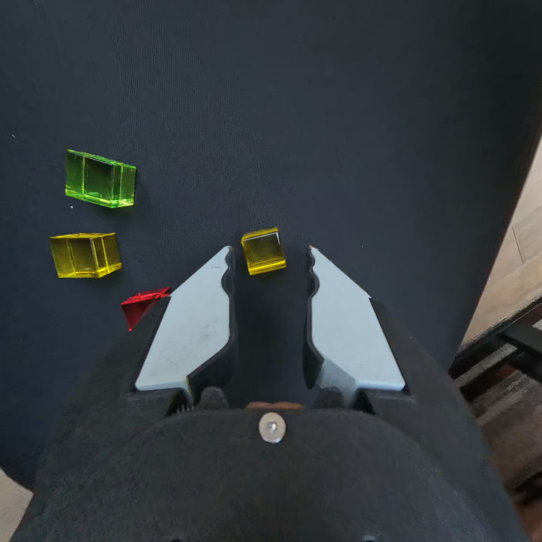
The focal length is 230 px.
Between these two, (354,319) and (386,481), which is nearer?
(386,481)

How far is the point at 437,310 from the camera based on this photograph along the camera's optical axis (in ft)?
0.669

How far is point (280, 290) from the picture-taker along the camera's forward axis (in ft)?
0.585

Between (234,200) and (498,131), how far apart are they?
19.3cm

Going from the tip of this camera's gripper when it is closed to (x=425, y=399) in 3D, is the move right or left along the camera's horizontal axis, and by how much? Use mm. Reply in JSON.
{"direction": "right", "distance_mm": 40}

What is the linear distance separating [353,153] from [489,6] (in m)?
0.108

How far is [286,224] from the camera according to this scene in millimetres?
164

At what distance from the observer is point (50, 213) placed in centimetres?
15.1

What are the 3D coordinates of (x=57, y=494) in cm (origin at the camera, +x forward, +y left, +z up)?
(4.3, 4.1, -4.3)

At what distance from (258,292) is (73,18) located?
0.186 m

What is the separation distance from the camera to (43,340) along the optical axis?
0.579 feet

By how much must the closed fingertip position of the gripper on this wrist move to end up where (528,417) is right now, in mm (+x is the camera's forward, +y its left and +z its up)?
(944, -1243, -719)

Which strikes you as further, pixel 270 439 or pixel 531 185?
pixel 531 185

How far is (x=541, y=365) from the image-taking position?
85.8 centimetres

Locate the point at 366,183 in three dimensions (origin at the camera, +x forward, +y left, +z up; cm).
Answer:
(16.0, -6.7, 6.2)

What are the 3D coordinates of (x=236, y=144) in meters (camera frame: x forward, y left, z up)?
(0.145, 0.022, 0.081)

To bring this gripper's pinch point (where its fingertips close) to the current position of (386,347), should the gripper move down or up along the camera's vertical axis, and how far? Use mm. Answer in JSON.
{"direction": "down", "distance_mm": 38}

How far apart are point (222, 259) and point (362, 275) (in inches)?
4.63

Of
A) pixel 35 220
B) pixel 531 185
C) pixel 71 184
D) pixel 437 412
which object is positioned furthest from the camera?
pixel 531 185

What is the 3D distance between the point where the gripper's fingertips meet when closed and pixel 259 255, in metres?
0.009

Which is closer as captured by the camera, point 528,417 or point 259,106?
point 259,106

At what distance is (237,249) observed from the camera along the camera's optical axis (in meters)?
0.167

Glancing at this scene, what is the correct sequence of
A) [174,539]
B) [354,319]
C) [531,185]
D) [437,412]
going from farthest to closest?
[531,185]
[354,319]
[437,412]
[174,539]

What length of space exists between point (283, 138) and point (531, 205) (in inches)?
39.61

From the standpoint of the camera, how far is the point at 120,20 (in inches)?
4.76

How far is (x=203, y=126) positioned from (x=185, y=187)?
38 mm

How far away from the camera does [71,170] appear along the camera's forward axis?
0.126 metres
